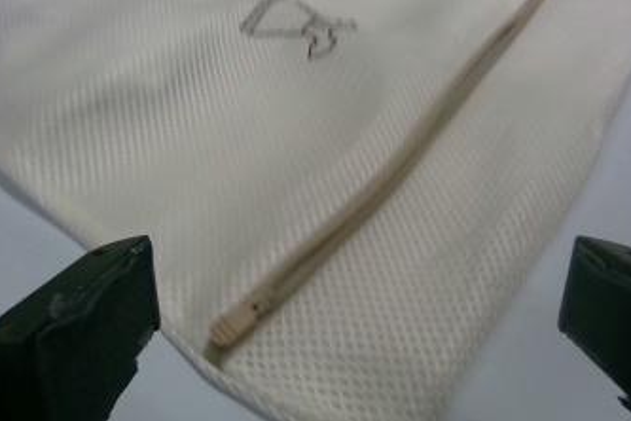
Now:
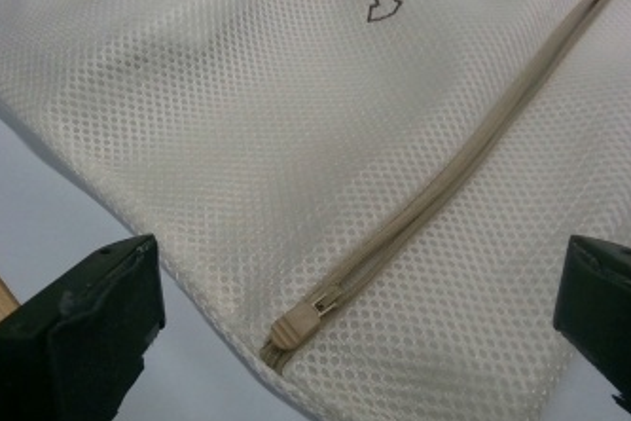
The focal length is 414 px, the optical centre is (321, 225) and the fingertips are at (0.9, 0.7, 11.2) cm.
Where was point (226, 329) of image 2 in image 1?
[174, 333]
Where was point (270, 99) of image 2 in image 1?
[220, 130]
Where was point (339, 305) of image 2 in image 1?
[274, 306]
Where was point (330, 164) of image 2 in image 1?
[271, 182]
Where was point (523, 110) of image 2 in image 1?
[445, 125]
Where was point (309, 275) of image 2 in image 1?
[247, 280]
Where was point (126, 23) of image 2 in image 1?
[89, 70]
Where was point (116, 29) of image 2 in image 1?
[80, 75]
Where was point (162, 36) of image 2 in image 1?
[122, 79]
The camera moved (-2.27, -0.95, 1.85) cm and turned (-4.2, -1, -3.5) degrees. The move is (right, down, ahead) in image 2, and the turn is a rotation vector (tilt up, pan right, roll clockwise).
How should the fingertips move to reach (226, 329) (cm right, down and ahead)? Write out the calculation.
Same point in image 1: (174, 333)
Lens distortion: small
With the camera's turn undone = (174, 333) rotated by (4.2, 1, 3.5) degrees = (179, 292)
Parallax in x = 179 - 226 = -47 px
Pixels from centre = 179 - 321 = -142 px
Depth = (focal length · move right - pixels from centre · move ahead) / parallax = (414 · (-2.27) - (-142) · 1.85) / (-47) = (-939.78 - (-262.7)) / (-47) = -677.08 / (-47) = 14.4 cm
Right of the camera = (x - centre x) · depth / focal length = (226 - 321) · 14.4 / 414 = -3.3 cm
Down from the camera = (y - centre y) · depth / focal length = (329 - 225) · 14.4 / 414 = 3.6 cm
From the fingertips = (right, down, depth) - fingertips = (-3.3, 3.6, 14.4) - (0.9, 0.7, 11.2) = (-4.2, 2.9, 3.2) cm
Would the fingertips close on that exact spot? no
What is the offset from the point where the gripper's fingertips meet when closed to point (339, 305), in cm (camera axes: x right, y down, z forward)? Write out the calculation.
Same point in image 1: (274, 306)
Lens distortion: small
With the camera's turn undone = (274, 306) rotated by (4.2, 1, 3.5) degrees = (278, 272)
Parallax in x = 278 - 339 = -61 px
Pixels from centre = 278 - 321 = -43 px
Depth = (focal length · move right - pixels from centre · move ahead) / parallax = (414 · (-2.27) - (-43) · 1.85) / (-61) = (-939.78 - (-79.55)) / (-61) = -860.23 / (-61) = 14.1 cm
Right of the camera = (x - centre x) · depth / focal length = (339 - 321) · 14.1 / 414 = 0.6 cm
Down from the camera = (y - centre y) · depth / focal length = (305 - 225) · 14.1 / 414 = 2.7 cm
From the fingertips = (right, down, depth) - fingertips = (0.6, 2.7, 14.1) - (0.9, 0.7, 11.2) = (-0.3, 2.0, 2.9) cm
Would the fingertips close on that exact spot? no
